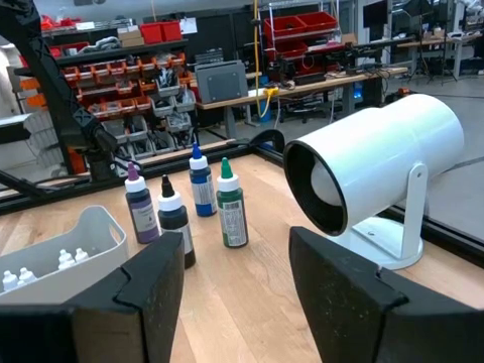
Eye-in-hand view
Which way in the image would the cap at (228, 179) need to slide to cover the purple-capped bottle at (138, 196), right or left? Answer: left
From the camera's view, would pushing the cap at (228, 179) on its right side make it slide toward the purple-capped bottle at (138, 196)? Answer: yes
